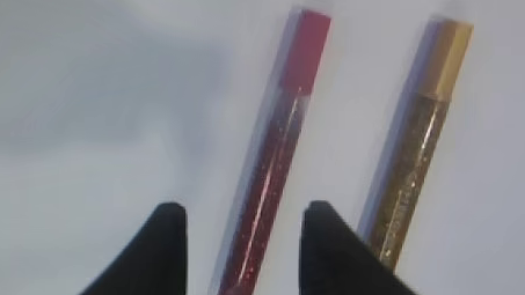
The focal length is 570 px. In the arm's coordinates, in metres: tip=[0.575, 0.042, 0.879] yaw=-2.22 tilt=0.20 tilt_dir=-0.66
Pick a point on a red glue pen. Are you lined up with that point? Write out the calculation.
Red glue pen: at (274, 159)
Going straight down, the gripper lands at: (240, 123)
Offset right in the image ≈ 0.013 m
Offset up in the image ≈ -0.013 m
Image right, in the arm's axes = (cos(yaw), sin(yaw)) = (cos(-2.22), sin(-2.22)) = (-0.605, -0.797)
Image up, in the arm's axes = (-sin(yaw), cos(yaw)) = (0.797, -0.605)
Move = offset right × image right + offset up × image up = 0.013 × (-0.605, -0.797) + (-0.013) × (0.797, -0.605) = (-0.018, -0.002) m
Goal = tip + move = (0.575, 0.042) + (-0.018, -0.002) = (0.557, 0.040) m
Distance to move = √((-0.018)² + (-0.002)²) = 0.018 m
Lined up (within 0.02 m)? 0.018 < 0.02, so yes
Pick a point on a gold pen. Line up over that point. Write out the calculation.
Gold pen: at (418, 139)
Going straight down, the gripper lands at: (240, 123)
Offset right in the image ≈ 0.069 m
Offset up in the image ≈ -0.004 m
Image right, in the arm's axes = (cos(yaw), sin(yaw)) = (cos(-2.22), sin(-2.22)) = (-0.605, -0.797)
Image up, in the arm's axes = (-sin(yaw), cos(yaw)) = (0.797, -0.605)
Move = offset right × image right + offset up × image up = 0.069 × (-0.605, -0.797) + (-0.004) × (0.797, -0.605) = (-0.045, -0.053) m
Goal = tip + move = (0.575, 0.042) + (-0.045, -0.053) = (0.530, -0.011) m
Distance to move = √((-0.045)² + (-0.053)²) = 0.070 m
Lined up before moving (within 0.02 m)? 0.070 ≥ 0.02, so no
